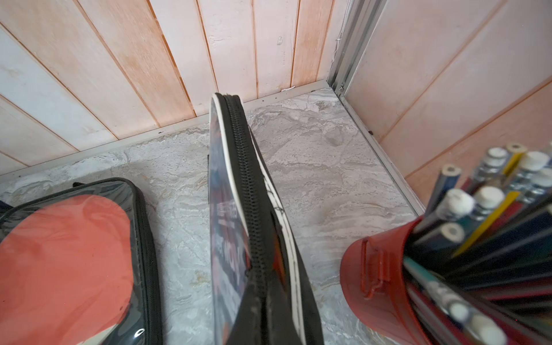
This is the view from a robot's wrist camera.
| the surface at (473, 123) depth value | 21.7 cm. |
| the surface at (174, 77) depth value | 28.0 cm. |
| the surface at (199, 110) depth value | 33.8 cm. |
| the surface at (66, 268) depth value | 20.9 cm. |
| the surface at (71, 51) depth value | 21.6 cm. |
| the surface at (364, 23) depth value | 28.3 cm. |
